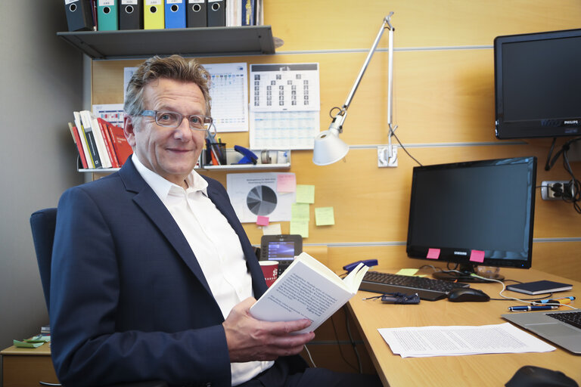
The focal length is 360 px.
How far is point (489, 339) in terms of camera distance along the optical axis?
31.9 inches

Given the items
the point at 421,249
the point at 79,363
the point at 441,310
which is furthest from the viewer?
the point at 421,249

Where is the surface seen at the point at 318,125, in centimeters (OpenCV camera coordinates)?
(14, -35, 189)

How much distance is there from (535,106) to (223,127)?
1.49m

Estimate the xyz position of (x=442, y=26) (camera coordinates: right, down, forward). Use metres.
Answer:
(0.79, -0.87, 1.88)

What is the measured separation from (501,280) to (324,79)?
1.24 meters

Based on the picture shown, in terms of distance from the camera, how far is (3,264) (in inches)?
58.6

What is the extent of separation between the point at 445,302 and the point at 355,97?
115 cm

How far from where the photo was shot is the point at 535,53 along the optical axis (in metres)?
1.62

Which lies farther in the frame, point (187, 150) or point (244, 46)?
point (244, 46)

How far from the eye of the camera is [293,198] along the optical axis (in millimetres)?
1895

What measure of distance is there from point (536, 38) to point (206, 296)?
5.80 ft

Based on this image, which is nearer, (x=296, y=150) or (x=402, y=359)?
(x=402, y=359)

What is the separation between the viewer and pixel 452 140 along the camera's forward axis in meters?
1.88

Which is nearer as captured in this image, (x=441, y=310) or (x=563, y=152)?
(x=441, y=310)

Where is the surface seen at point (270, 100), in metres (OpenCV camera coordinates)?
(-0.11, -0.49, 1.90)

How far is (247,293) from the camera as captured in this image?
1090 mm

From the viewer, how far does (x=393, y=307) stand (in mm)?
1114

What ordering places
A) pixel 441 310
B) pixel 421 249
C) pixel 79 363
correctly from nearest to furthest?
pixel 79 363
pixel 441 310
pixel 421 249

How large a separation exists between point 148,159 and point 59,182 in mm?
1079

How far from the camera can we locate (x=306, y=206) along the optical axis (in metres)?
1.88

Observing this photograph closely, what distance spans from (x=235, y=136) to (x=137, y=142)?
2.86ft

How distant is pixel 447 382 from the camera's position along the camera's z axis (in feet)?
2.10
